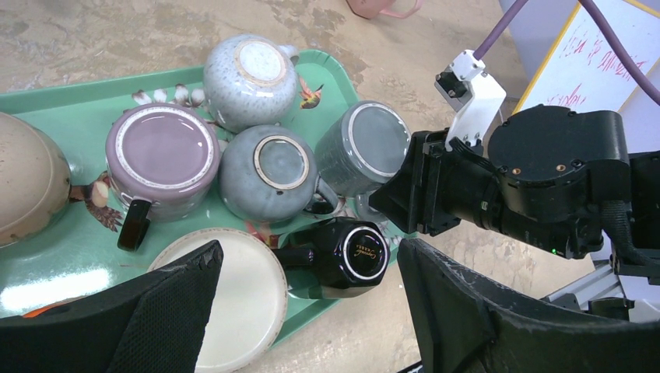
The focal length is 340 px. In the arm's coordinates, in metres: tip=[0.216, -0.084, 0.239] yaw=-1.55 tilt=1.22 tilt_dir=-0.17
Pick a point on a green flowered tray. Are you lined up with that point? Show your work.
Green flowered tray: pixel (61, 266)
Where the gripper would land if lowered straight down: (247, 270)
Offset right in the picture ≈ -0.131 m
Offset up in the picture ≈ 0.006 m
Picture right, in the arm's axes = (cos(yaw), sin(yaw)) = (cos(-1.55), sin(-1.55)) = (0.021, -1.000)
Picture up, in the arm's axes = (-sin(yaw), cos(yaw)) = (1.000, 0.021)
Move = offset right × picture right + offset up × picture up = -0.131 × (0.021, -1.000) + 0.006 × (1.000, 0.021) = (0.003, 0.131) m
Goal = tip + move = (0.216, -0.084) + (0.003, 0.131) = (0.219, 0.047) m
Distance to move = √(0.003² + 0.131²) = 0.131 m
Lined up (within 0.02 m)? 0.131 ≥ 0.02, so no
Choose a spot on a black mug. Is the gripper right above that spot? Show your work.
Black mug: pixel (333, 254)
Where the gripper would land if lowered straight down: (247, 270)
Offset right in the picture ≈ 0.073 m
Offset up in the picture ≈ 0.018 m
Picture right, in the arm's axes = (cos(yaw), sin(yaw)) = (cos(-1.55), sin(-1.55)) = (0.021, -1.000)
Picture up, in the arm's axes = (-sin(yaw), cos(yaw)) = (1.000, 0.021)
Move = offset right × picture right + offset up × picture up = 0.073 × (0.021, -1.000) + 0.018 × (1.000, 0.021) = (0.020, -0.073) m
Goal = tip + move = (0.216, -0.084) + (0.020, -0.073) = (0.236, -0.157) m
Distance to move = √(0.020² + (-0.073)²) = 0.076 m
Lined up (within 0.02 m)? 0.076 ≥ 0.02, so no
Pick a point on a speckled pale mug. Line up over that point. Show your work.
Speckled pale mug: pixel (251, 77)
Where the gripper would land if lowered straight down: (247, 270)
Offset right in the picture ≈ -0.009 m
Offset up in the picture ≈ 0.181 m
Picture right, in the arm's axes = (cos(yaw), sin(yaw)) = (cos(-1.55), sin(-1.55)) = (0.021, -1.000)
Picture up, in the arm's axes = (-sin(yaw), cos(yaw)) = (1.000, 0.021)
Move = offset right × picture right + offset up × picture up = -0.009 × (0.021, -1.000) + 0.181 × (1.000, 0.021) = (0.181, 0.013) m
Goal = tip + move = (0.216, -0.084) + (0.181, 0.013) = (0.397, -0.071) m
Distance to move = √(0.181² + 0.013²) = 0.181 m
Already lined up (within 0.02 m)? 0.181 ≥ 0.02, so no
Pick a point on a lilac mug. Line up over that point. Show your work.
Lilac mug: pixel (161, 143)
Where the gripper would land if lowered straight down: (247, 270)
Offset right in the picture ≈ -0.072 m
Offset up in the picture ≈ 0.096 m
Picture right, in the arm's axes = (cos(yaw), sin(yaw)) = (cos(-1.55), sin(-1.55)) = (0.021, -1.000)
Picture up, in the arm's axes = (-sin(yaw), cos(yaw)) = (1.000, 0.021)
Move = offset right × picture right + offset up × picture up = -0.072 × (0.021, -1.000) + 0.096 × (1.000, 0.021) = (0.094, 0.074) m
Goal = tip + move = (0.216, -0.084) + (0.094, 0.074) = (0.310, -0.010) m
Distance to move = √(0.094² + 0.074²) = 0.120 m
Already lined up (within 0.02 m)? 0.120 ≥ 0.02, so no
